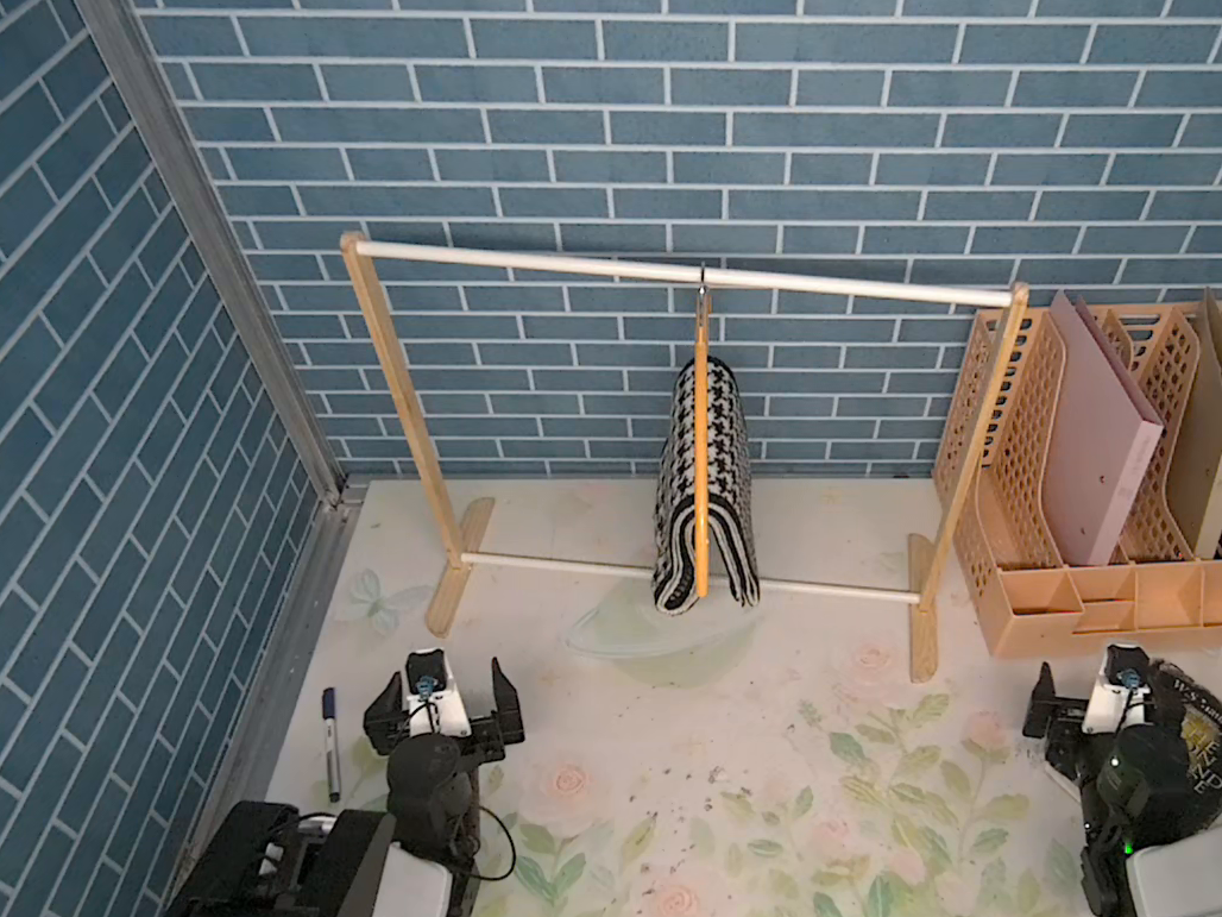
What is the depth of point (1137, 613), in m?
1.02
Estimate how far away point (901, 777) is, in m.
0.95
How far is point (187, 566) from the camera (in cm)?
93.1
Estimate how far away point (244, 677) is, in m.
1.06
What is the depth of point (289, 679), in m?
1.06
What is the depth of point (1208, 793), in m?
0.92
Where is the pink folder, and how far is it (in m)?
(1106, 432), 0.890 m
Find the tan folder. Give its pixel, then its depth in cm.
(1220, 416), 90.1 cm
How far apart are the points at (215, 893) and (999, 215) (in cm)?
94.7
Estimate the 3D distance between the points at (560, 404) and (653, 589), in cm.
35.6
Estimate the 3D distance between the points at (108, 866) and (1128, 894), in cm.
90.0
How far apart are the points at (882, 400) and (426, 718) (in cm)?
71.6
